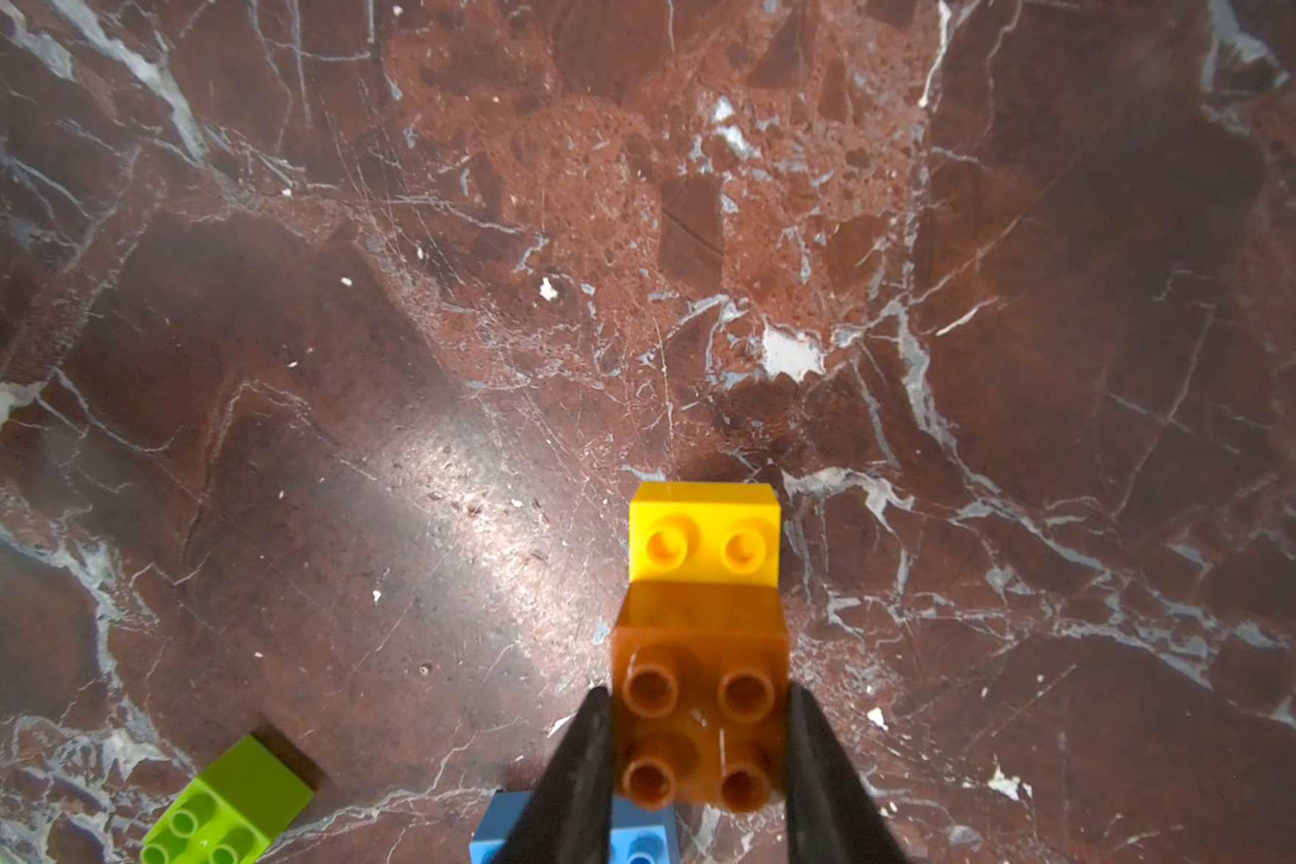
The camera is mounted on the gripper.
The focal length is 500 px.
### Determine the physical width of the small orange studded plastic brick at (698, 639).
29 mm

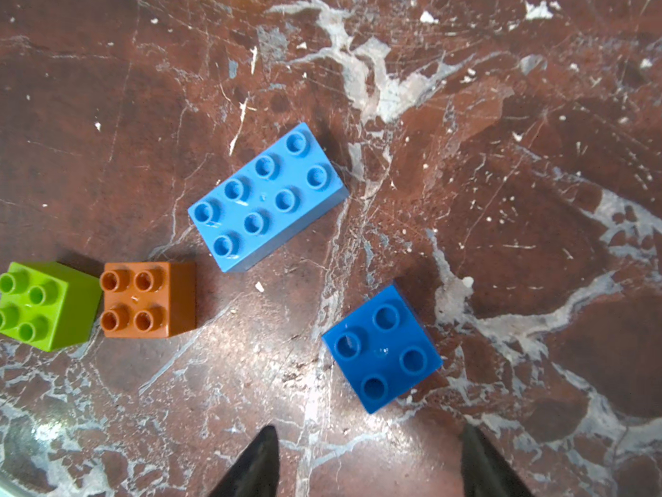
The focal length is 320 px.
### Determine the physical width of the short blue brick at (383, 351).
32 mm

